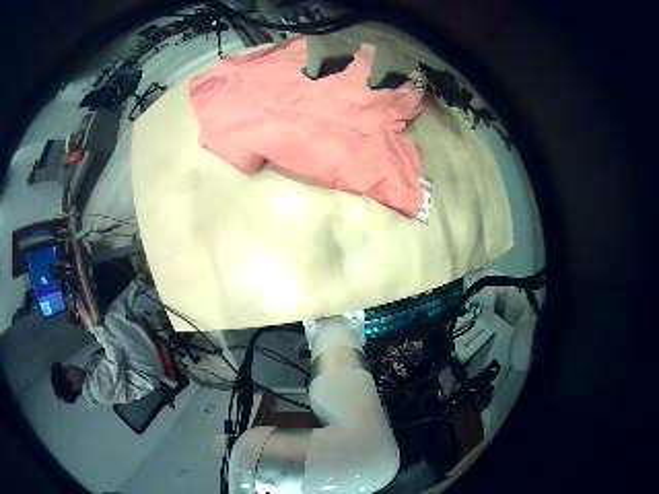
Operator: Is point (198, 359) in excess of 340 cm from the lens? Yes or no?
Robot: No.
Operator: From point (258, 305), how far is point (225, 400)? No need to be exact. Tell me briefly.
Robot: Taking depth into account, point (258, 305) and point (225, 400) are 165 cm apart.
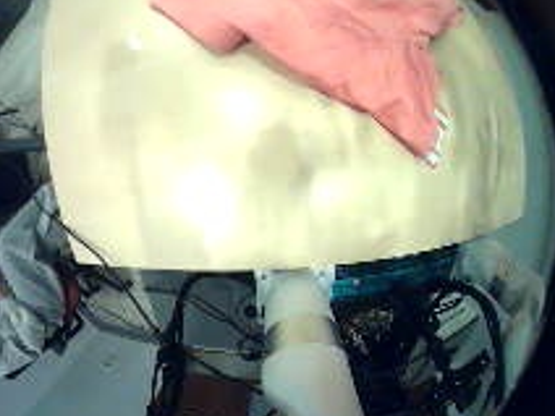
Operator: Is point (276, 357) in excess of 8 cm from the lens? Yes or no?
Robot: Yes.
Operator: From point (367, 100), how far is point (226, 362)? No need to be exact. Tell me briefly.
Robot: Taking depth into account, point (367, 100) and point (226, 362) are 140 cm apart.
